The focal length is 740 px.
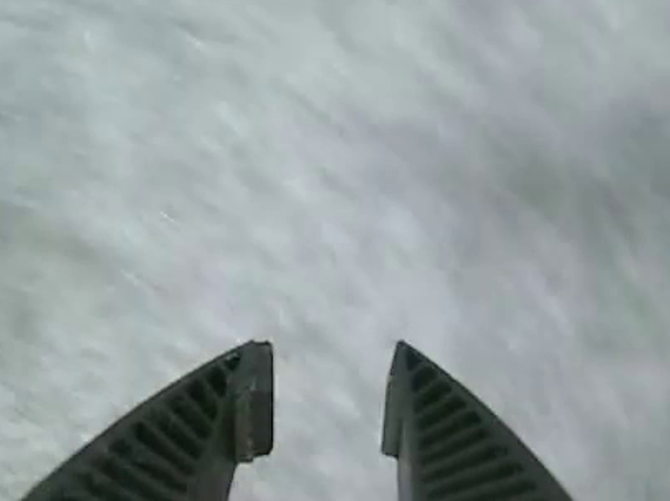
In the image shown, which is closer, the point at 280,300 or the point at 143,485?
the point at 143,485

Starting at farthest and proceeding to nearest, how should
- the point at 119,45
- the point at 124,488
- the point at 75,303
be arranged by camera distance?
the point at 75,303 → the point at 119,45 → the point at 124,488

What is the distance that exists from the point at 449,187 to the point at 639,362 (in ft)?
0.24

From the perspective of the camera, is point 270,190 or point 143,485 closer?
point 143,485

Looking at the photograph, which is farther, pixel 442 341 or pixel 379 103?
pixel 442 341

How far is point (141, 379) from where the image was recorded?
0.20 metres

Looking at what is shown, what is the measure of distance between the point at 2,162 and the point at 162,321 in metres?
0.06

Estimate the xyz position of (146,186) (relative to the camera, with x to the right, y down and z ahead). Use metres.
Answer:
(-0.047, -0.016, 0.184)

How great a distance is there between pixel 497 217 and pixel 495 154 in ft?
0.05

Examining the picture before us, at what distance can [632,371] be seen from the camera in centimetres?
20.6

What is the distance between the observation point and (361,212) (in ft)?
0.61

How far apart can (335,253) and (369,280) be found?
0.038 feet

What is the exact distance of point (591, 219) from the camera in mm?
190

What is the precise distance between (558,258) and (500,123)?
0.04 m

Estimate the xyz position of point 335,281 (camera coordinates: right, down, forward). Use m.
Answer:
(0.000, 0.008, 0.194)

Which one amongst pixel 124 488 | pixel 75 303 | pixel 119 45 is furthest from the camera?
pixel 75 303

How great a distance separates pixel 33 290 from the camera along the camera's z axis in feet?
0.63

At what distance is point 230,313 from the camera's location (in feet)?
0.65

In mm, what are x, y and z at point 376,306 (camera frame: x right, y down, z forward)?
(11, 15, 197)

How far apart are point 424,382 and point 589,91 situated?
0.307 feet

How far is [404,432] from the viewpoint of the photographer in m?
0.11

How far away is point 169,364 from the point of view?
202mm

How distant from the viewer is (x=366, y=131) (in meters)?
0.18
